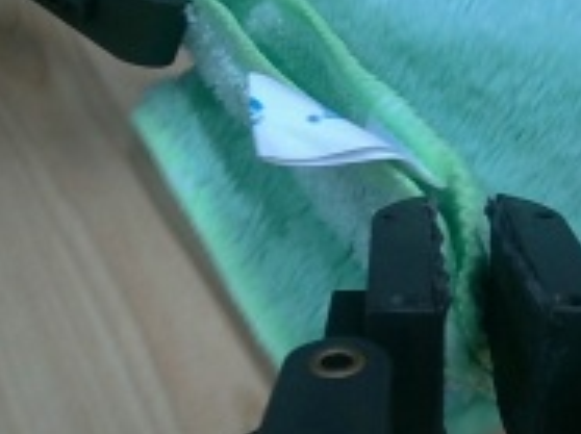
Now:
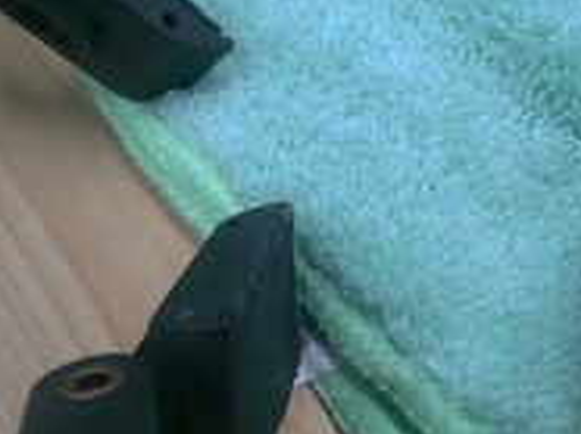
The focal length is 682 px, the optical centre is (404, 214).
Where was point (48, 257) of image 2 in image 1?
[106, 291]
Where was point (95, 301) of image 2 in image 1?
[137, 323]
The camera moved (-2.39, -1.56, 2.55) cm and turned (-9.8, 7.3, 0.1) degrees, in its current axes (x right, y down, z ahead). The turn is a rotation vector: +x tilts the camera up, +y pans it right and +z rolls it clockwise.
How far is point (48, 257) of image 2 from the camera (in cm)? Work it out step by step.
Match in image 1: (106, 291)
Lens distortion: small
With the camera's turn undone = (106, 291) rotated by (9.8, -7.3, -0.1) degrees = (-2, 176)
Shift in y = 176 - 257 = -81 px
Pixels from centre = 176 - 214 = -38 px
Depth = (focal length * move down - pixels from centre * move ahead) / shift = (682 * (-1.56) - (-38) * 2.55) / (-81) = (-1063.92 - (-96.9)) / (-81) = -967.02 / (-81) = 11.9 cm
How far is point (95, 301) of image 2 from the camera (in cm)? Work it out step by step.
Match in image 1: (137, 323)
Lens distortion: small
With the camera's turn undone = (137, 323) rotated by (9.8, -7.3, -0.1) degrees = (35, 209)
Shift in y = 209 - 301 = -92 px
Pixels from centre = 209 - 214 = -5 px
Depth = (focal length * move down - pixels from centre * move ahead) / shift = (682 * (-1.56) - (-5) * 2.55) / (-92) = (-1063.92 - (-12.75)) / (-92) = -1051.17 / (-92) = 11.4 cm
